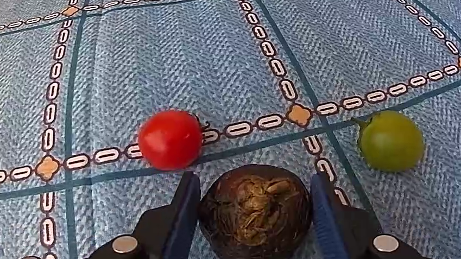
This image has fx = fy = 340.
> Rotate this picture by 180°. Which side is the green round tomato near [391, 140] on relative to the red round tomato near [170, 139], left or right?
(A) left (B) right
A
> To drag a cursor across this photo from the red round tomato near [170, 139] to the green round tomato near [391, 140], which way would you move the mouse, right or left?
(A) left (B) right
B
